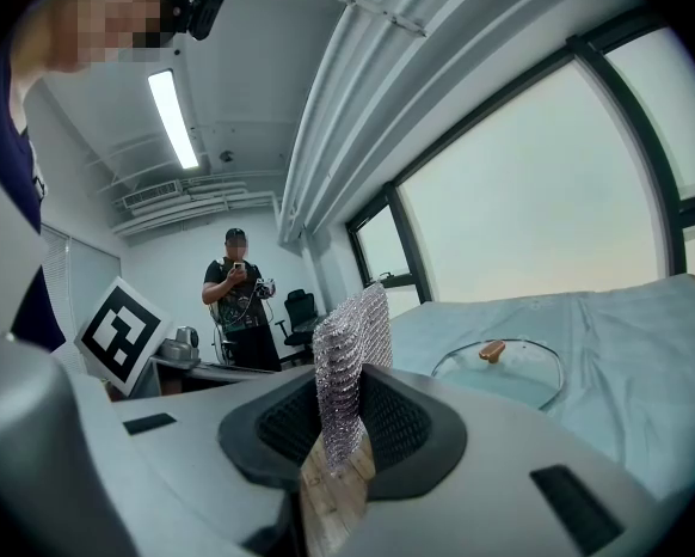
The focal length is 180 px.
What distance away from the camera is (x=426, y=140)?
1008 millimetres

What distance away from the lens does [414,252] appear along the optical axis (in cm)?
153.6

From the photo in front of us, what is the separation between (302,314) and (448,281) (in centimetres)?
228.0

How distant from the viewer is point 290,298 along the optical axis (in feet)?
9.717

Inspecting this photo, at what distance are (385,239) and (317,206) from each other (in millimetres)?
955

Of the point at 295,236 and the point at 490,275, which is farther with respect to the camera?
the point at 295,236

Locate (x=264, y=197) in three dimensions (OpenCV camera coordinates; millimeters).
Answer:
(-1423, -1386, 2775)

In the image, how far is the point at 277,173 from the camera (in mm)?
2820

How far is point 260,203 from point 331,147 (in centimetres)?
215.7

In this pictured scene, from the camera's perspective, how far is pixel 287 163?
8.966 feet

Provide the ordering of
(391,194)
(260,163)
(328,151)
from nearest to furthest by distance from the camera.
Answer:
(328,151) < (391,194) < (260,163)

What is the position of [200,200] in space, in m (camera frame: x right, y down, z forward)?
(-2.286, -1.211, 2.185)

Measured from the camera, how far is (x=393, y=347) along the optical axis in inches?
26.38

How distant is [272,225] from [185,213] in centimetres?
148.6

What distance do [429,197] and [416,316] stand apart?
96.1 cm

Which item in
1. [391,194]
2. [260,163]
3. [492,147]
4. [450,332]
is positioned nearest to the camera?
[450,332]

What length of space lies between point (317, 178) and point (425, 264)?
1.279 m

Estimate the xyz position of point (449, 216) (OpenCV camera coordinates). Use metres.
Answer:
(0.761, -0.455, 1.204)

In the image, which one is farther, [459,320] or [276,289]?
[276,289]

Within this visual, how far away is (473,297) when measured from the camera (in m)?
1.187

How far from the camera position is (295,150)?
1.111 meters

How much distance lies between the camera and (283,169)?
2896mm

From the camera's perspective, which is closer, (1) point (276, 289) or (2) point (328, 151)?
(2) point (328, 151)
